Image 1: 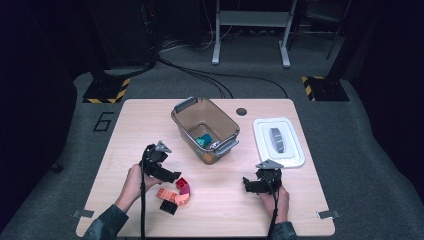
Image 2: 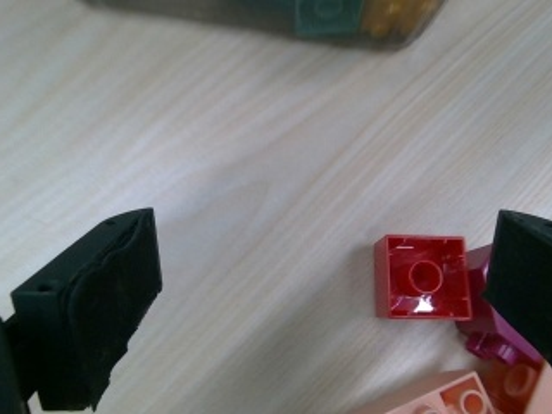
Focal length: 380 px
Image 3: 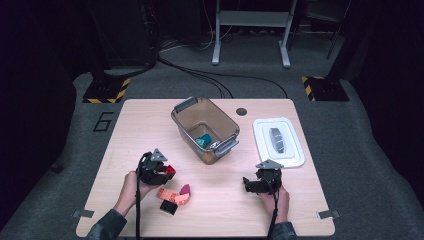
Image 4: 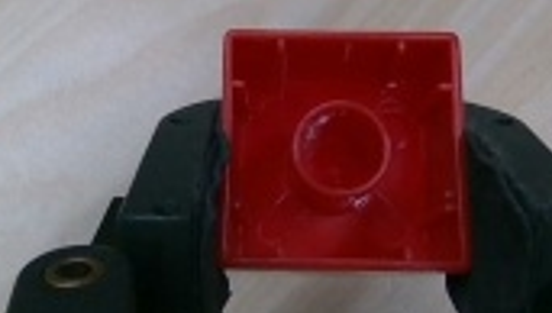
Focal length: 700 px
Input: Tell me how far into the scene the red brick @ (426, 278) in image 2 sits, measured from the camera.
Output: 14.2 cm
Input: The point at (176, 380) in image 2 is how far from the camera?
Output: 15.3 cm
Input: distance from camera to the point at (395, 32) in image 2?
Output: 17.9 cm
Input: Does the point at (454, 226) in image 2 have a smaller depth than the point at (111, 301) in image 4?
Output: no
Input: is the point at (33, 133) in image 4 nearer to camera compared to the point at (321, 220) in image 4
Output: no
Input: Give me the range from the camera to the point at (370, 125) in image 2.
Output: 18.2 cm
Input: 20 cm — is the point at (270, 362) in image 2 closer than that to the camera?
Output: yes
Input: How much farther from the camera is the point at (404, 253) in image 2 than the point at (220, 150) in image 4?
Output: 5.1 cm
